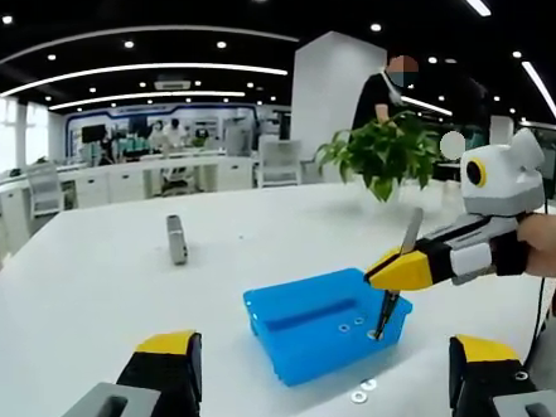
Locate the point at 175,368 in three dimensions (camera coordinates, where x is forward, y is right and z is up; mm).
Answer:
(78, -39, -56)

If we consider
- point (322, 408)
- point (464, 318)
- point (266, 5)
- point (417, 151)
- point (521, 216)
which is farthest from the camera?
point (266, 5)

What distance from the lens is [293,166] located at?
3087 mm

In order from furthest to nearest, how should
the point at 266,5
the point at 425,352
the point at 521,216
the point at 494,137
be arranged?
the point at 494,137 > the point at 266,5 > the point at 425,352 > the point at 521,216

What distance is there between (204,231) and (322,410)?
544 millimetres

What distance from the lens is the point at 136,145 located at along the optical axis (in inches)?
186.19

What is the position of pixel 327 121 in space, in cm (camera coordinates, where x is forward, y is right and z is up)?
(301.6, 56.2, 104.0)

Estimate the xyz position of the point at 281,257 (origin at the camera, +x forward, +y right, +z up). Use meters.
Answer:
(0.525, 0.006, -0.098)

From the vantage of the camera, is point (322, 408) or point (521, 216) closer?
point (521, 216)

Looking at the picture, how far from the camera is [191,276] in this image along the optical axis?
0.45 metres

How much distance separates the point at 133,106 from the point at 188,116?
1392 mm

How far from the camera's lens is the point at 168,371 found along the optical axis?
0.07 meters

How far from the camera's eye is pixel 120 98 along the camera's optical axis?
4877mm

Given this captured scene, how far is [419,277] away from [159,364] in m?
0.18

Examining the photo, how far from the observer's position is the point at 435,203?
977 millimetres

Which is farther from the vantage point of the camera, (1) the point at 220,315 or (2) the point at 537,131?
(2) the point at 537,131

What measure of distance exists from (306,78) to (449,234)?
3.67 metres

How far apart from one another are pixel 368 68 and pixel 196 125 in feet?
11.77

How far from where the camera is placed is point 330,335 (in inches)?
11.47

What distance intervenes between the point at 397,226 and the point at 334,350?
1.834ft

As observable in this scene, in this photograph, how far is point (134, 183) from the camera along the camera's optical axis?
2.31m

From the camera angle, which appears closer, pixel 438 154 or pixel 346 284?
pixel 346 284

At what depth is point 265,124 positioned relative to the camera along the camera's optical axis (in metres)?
5.37
